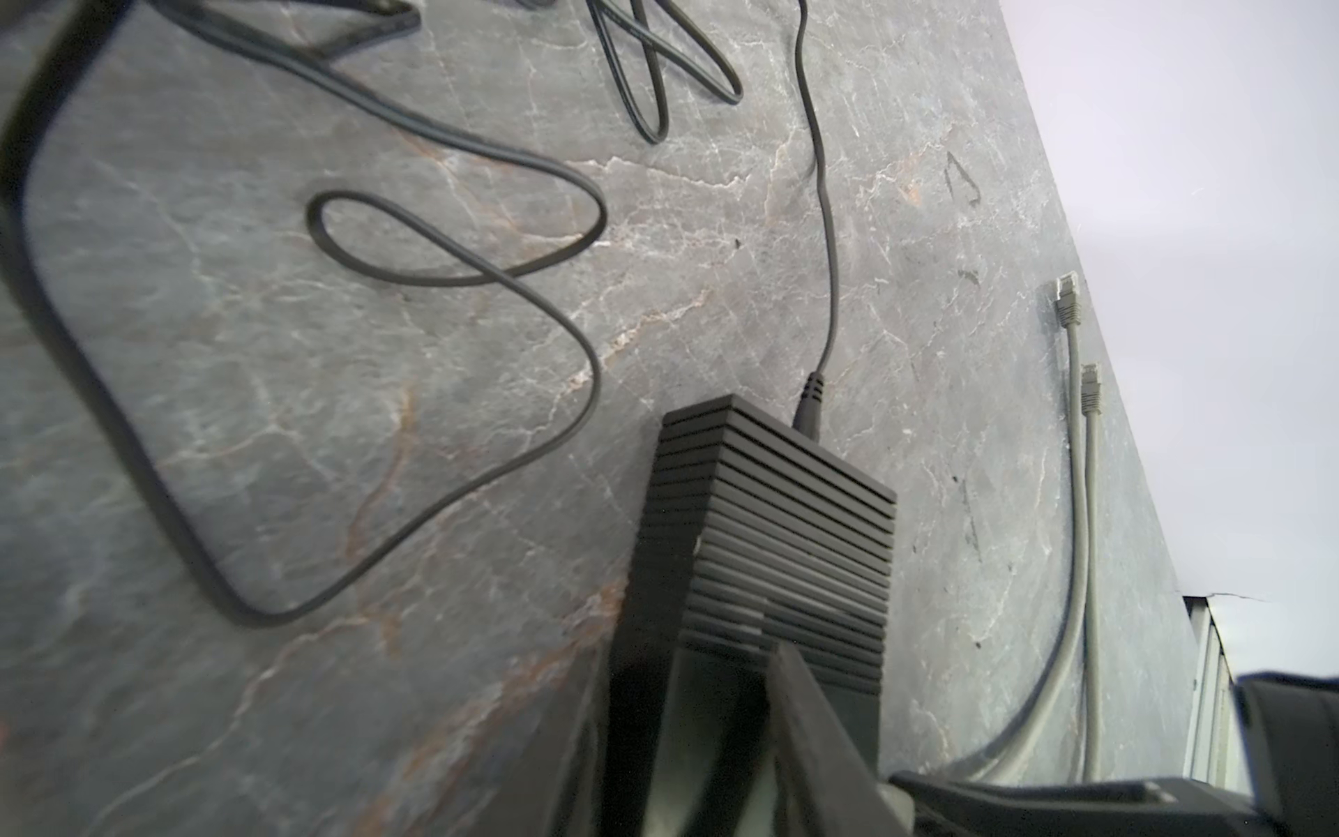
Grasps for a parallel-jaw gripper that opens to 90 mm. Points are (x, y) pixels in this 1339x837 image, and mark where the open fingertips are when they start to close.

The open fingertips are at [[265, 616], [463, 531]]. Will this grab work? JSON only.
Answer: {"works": false, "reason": "slips"}

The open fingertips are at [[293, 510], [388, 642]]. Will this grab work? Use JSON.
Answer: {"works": true}

